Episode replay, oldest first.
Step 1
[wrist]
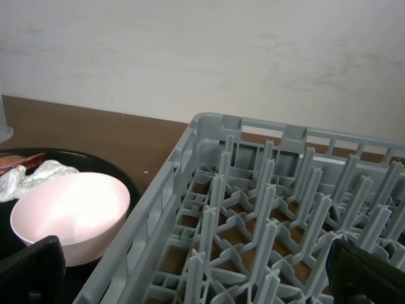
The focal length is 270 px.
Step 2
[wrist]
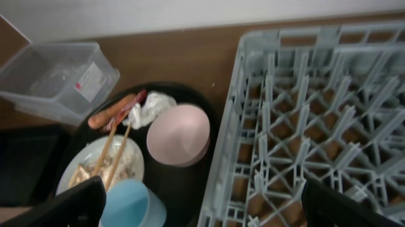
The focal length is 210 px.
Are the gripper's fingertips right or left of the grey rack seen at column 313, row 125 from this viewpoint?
left

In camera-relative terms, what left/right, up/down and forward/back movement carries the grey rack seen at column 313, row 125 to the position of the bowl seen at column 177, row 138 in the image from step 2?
left by 9.4 inches; down by 1.2 inches; forward by 2.5 inches

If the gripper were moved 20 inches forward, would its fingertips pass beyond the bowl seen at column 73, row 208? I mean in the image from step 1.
yes

